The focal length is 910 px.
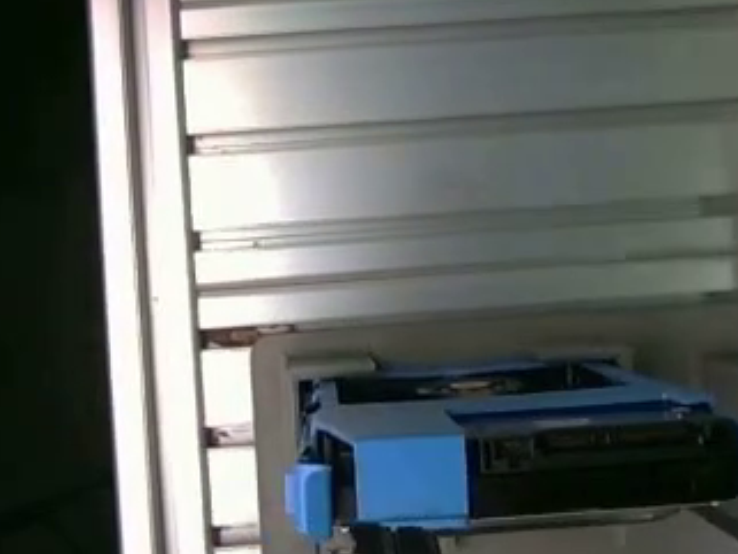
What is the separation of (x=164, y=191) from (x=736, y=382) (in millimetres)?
231

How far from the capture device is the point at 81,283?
3.848ft

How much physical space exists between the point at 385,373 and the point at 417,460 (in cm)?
13.6

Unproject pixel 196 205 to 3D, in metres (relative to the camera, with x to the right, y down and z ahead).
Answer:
(-0.070, -0.029, 0.367)

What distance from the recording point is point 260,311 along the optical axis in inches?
14.57

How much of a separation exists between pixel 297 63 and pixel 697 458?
22.5 cm

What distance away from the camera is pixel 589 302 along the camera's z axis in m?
0.378

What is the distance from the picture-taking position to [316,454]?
22.6cm

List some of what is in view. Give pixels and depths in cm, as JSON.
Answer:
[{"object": "disk", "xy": [516, 458], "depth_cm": 22.0}]

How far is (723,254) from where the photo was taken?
38.1 cm

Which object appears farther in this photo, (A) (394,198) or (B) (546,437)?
(A) (394,198)

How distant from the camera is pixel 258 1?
368 mm

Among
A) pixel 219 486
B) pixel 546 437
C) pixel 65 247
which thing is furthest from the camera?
pixel 65 247

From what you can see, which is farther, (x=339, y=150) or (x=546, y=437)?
(x=339, y=150)

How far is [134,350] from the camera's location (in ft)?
1.203

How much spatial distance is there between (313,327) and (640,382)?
139 millimetres

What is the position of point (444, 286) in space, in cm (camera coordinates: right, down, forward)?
(3.1, 0.3, 37.4)

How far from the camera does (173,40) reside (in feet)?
1.199
